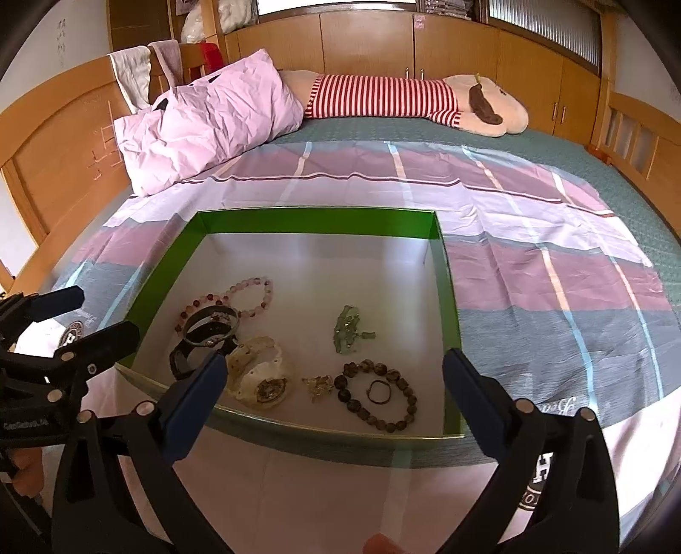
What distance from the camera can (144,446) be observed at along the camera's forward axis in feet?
0.139

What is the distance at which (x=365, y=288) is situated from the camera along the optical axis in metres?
0.276

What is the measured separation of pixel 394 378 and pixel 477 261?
185mm

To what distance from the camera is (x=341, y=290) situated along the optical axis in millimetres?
277

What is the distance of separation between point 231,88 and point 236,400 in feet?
2.503

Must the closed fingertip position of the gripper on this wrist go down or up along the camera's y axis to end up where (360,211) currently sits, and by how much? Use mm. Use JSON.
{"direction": "up", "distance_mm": 103}

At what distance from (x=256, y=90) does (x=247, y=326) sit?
0.681 metres

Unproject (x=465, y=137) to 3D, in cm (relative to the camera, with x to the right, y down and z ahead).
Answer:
(39.0, -42.1, 63.4)

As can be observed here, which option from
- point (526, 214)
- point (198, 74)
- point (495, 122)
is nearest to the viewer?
point (526, 214)

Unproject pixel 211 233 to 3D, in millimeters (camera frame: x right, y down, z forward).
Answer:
(-159, -57, 306)

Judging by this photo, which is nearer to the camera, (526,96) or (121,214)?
(121,214)

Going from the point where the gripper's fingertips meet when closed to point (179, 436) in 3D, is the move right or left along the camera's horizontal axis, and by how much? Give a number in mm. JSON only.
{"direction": "left", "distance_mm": 47}

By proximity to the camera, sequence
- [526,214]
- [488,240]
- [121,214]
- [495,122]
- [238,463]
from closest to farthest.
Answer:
[238,463] → [488,240] → [526,214] → [121,214] → [495,122]

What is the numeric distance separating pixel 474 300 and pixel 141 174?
2.375 feet

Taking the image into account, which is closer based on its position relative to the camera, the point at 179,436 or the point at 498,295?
the point at 179,436

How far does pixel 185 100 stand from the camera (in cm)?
46.9

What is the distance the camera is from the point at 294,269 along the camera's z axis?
11.89 inches

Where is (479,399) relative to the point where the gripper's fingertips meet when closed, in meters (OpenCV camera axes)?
(0.044, 0.001, -0.062)

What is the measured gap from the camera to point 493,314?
0.777 ft

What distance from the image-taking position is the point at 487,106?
61.8cm

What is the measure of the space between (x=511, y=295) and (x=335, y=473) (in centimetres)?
25.3

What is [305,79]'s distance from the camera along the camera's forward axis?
0.739 meters

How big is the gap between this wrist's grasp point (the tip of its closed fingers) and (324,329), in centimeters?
11.9

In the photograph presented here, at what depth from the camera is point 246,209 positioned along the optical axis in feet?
0.895

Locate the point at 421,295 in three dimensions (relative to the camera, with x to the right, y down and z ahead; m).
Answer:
(0.089, 0.017, 0.263)

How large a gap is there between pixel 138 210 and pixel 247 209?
405 millimetres

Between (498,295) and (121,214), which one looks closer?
(498,295)
